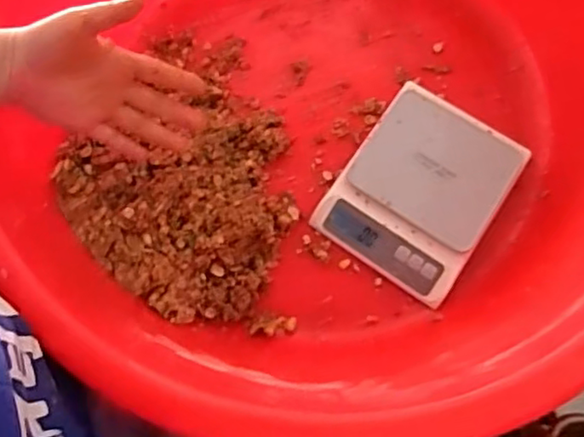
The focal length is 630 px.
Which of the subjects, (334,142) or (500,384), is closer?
(500,384)

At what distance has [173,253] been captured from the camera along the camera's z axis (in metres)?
0.574

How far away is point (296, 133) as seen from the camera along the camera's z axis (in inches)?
26.54

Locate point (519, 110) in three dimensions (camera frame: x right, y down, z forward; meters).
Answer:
(0.248, -0.121, 0.680)

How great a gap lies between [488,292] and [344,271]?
0.446ft

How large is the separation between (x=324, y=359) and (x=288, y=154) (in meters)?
0.218

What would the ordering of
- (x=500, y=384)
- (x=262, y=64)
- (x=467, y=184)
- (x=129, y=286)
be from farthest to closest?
1. (x=262, y=64)
2. (x=467, y=184)
3. (x=129, y=286)
4. (x=500, y=384)

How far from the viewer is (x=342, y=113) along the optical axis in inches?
26.69

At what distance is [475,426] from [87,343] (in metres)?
0.262

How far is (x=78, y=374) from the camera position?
44.1 cm

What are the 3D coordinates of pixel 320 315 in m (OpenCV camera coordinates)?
(0.027, 0.090, 0.623)

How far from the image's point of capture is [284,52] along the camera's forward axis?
704 millimetres

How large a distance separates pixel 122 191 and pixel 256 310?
6.87 inches

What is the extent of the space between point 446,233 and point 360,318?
4.58 inches

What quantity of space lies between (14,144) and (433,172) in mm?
393

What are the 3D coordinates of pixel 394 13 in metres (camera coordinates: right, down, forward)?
(0.121, -0.244, 0.715)

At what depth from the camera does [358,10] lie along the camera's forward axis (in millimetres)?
718

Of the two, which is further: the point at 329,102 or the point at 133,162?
the point at 329,102

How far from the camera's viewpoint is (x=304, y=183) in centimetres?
66.2

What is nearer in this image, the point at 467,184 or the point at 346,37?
the point at 467,184

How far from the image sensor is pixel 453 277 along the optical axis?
2.021ft

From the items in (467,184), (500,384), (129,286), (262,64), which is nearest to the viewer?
(500,384)

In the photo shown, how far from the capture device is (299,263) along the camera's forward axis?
638 millimetres
